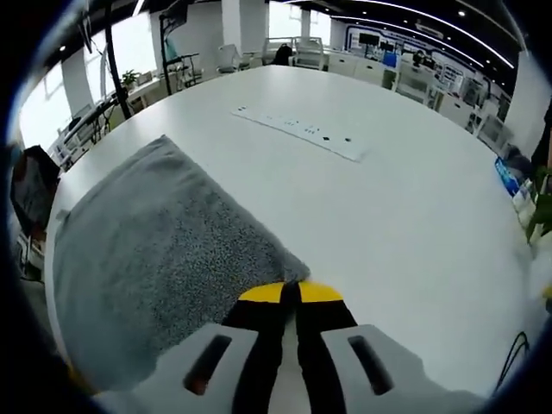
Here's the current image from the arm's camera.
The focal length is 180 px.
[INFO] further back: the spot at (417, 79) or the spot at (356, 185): The spot at (417, 79).
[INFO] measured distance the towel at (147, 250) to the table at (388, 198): 25.5 cm.
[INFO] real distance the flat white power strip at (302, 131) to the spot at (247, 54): 367.2 cm.
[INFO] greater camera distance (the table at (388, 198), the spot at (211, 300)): The table at (388, 198).
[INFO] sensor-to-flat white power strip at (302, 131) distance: 27.3 cm.
